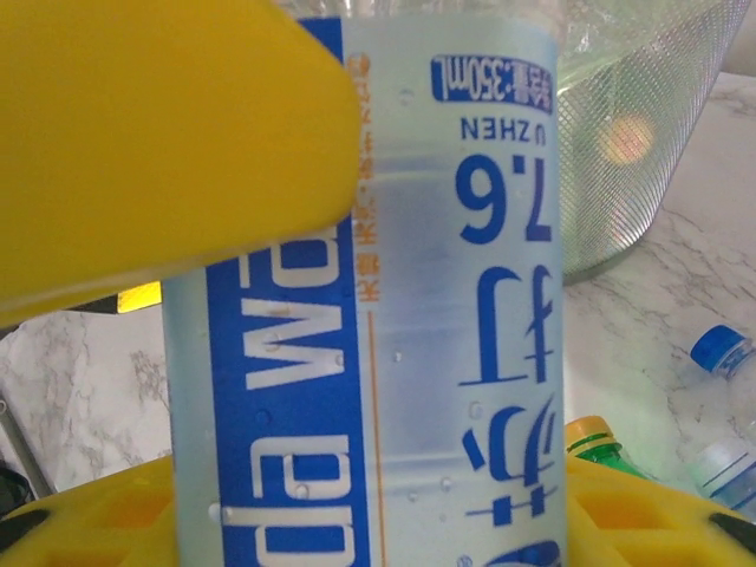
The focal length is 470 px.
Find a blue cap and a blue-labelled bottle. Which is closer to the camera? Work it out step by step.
Blue cap: at (717, 341), depth ≈ 29.0 cm
Blue-labelled bottle: at (366, 366), depth ≈ 5.4 cm
Comparison: 5.4 < 29.0
Closer to the camera: blue-labelled bottle
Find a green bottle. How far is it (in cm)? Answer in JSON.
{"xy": [588, 437], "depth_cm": 26.8}
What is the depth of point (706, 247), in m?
0.363
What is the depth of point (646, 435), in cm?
29.9
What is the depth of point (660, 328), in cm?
33.6
